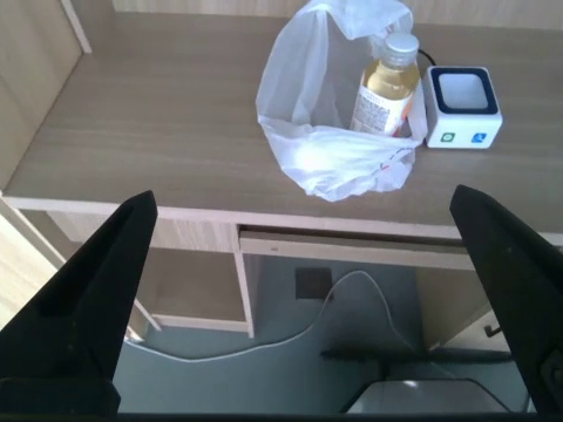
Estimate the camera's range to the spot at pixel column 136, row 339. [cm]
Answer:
106.5 centimeters
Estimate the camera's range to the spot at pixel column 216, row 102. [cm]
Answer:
62.6 centimeters
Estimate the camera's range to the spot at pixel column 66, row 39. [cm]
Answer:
63.8 centimeters
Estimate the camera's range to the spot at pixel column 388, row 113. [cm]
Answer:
47.3 centimeters
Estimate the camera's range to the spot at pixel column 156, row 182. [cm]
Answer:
52.8 centimeters
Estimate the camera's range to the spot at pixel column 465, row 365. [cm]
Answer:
108.1 centimeters
